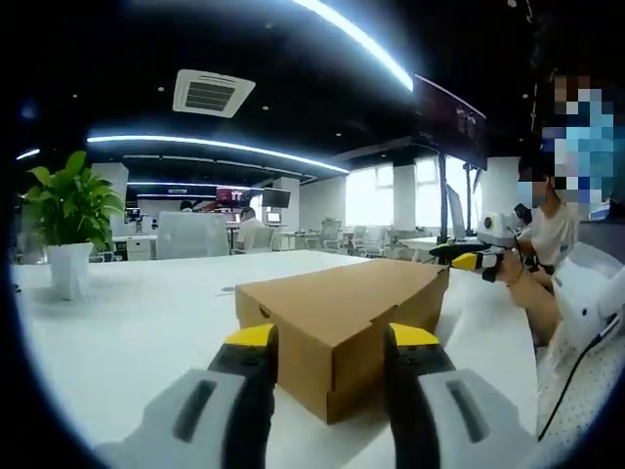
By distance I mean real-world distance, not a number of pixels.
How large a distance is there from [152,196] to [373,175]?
6169mm

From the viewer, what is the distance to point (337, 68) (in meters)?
1.769

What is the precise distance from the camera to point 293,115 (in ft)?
9.193

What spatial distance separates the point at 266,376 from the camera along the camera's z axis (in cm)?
6.8

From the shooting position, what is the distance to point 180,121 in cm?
216.9

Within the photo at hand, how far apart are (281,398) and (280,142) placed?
4244 mm

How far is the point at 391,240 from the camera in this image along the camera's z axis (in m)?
3.748

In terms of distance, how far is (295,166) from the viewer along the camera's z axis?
508.6 cm

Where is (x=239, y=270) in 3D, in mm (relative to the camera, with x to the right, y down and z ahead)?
(-309, 116, 675)

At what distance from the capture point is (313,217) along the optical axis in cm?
568.8

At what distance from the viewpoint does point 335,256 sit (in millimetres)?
1080

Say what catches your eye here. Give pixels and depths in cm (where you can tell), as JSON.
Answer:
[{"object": "white table", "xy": [146, 322]}, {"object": "closed brown cardboard shoe box", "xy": [342, 298], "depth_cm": 18.8}, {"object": "potted green plant", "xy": [70, 210]}]

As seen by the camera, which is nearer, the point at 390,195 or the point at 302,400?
the point at 302,400

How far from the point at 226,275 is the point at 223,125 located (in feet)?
10.466

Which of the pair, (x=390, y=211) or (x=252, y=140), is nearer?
(x=252, y=140)

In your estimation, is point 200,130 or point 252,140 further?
point 252,140

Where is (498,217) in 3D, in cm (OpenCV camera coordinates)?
(32.3, -3.8, 28.4)

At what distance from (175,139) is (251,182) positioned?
9.846 feet
